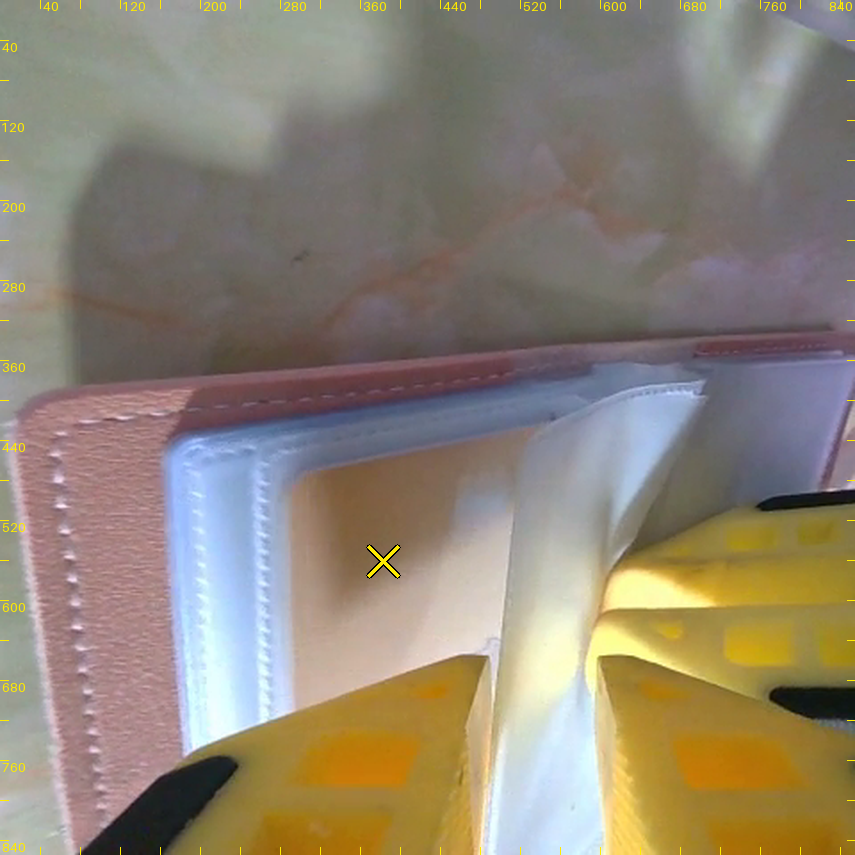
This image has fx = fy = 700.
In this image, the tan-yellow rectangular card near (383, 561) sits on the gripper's left.
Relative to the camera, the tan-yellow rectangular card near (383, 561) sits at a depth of ten centimetres.
